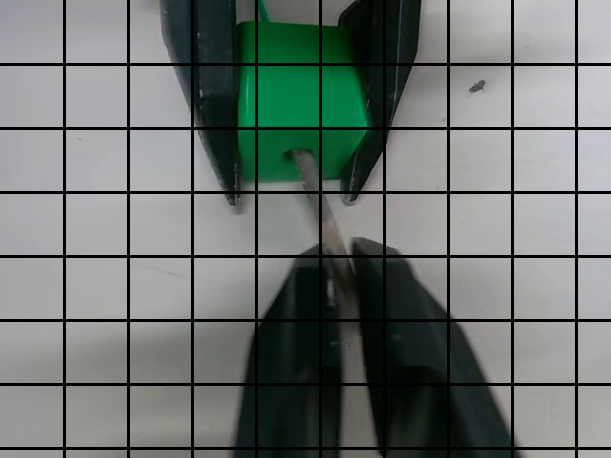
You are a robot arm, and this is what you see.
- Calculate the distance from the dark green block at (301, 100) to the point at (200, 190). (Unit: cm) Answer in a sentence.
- That's roughly 3.8 cm.
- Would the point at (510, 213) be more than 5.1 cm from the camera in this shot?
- Yes.
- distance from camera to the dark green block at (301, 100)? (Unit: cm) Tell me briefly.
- Estimated at 8.5 cm.
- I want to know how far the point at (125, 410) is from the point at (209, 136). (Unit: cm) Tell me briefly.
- About 6.6 cm, straight-line.
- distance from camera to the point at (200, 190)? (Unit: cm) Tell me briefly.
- Roughly 10.3 cm.
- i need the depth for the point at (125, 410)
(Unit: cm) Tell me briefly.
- 8.5 cm or so.
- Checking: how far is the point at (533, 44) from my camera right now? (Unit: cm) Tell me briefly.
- Approximately 13.0 cm.
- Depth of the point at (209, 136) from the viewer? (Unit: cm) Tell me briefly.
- Estimated at 8.8 cm.
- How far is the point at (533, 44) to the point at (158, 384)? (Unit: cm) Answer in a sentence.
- It comes to 15.9 cm.
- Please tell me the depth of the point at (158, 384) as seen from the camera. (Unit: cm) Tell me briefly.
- 8.7 cm, roughly.
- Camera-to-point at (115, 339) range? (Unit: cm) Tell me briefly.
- 9.0 cm, roughly.
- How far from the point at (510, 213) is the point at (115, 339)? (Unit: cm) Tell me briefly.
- Looks like 11.3 cm.
